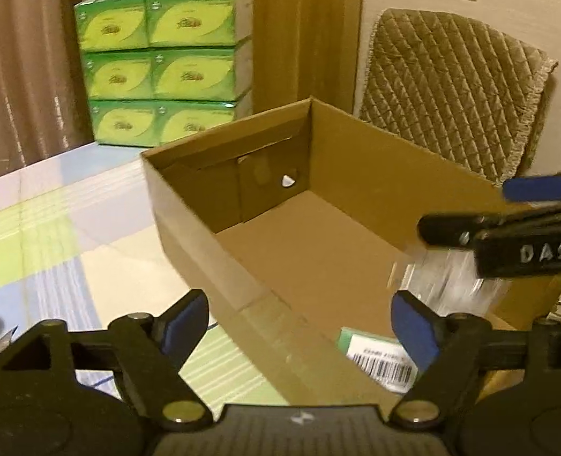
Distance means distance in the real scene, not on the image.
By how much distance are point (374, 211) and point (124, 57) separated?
0.429m

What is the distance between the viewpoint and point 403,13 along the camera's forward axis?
29.38 inches

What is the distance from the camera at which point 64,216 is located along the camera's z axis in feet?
1.604

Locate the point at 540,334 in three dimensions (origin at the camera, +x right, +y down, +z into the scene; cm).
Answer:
(6.3, 2.7, 8.0)

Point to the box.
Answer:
[202,229]

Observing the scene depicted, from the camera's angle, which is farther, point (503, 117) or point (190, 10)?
point (503, 117)

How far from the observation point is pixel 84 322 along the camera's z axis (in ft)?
1.177

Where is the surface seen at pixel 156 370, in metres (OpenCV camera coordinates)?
(-0.026, 0.029, 0.076)

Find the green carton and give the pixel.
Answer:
(376, 354)

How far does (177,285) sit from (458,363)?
0.359 metres

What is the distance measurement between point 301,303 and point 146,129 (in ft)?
1.291

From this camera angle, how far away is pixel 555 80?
0.586 m

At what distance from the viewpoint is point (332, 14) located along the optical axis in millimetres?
833

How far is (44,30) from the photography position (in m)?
1.094

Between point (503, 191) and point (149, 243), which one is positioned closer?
point (503, 191)

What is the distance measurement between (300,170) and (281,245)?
0.106 metres

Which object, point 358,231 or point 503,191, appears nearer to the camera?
point 503,191

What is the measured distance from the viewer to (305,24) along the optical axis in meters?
0.804

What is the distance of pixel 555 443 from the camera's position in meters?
0.045
